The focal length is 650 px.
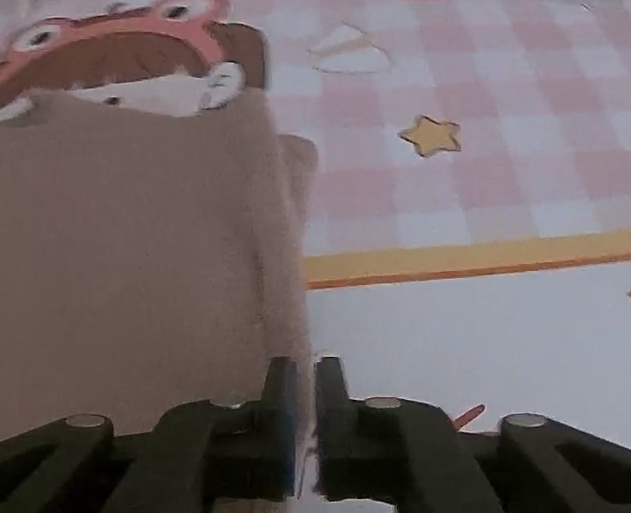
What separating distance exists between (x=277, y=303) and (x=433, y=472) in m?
0.114

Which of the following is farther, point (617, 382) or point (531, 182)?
point (531, 182)

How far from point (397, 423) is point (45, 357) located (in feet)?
0.401

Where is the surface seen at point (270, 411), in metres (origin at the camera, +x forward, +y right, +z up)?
(0.099, -0.007, -0.024)

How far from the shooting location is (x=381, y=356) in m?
0.210

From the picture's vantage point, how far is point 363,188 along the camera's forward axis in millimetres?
257

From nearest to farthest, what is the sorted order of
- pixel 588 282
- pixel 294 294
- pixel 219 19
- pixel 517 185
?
pixel 294 294
pixel 588 282
pixel 517 185
pixel 219 19

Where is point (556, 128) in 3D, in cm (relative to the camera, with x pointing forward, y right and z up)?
(27.1, 10.6, 5.5)

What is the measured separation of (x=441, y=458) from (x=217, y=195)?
15.8cm

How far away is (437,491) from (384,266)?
16.4 cm

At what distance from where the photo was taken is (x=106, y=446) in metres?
0.084

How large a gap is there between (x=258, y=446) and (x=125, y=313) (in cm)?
10.9

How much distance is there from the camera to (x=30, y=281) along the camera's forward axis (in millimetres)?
208

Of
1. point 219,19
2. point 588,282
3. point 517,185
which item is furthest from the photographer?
point 219,19

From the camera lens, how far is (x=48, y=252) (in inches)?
8.52

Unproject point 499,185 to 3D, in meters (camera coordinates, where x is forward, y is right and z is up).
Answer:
(0.252, 0.073, 0.028)

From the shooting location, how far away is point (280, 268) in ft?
0.648

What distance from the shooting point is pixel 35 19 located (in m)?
0.377

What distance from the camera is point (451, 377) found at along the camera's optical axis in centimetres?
20.2

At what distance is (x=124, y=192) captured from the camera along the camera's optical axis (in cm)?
23.0

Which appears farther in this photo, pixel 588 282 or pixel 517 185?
pixel 517 185

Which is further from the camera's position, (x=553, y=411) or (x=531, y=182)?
(x=531, y=182)
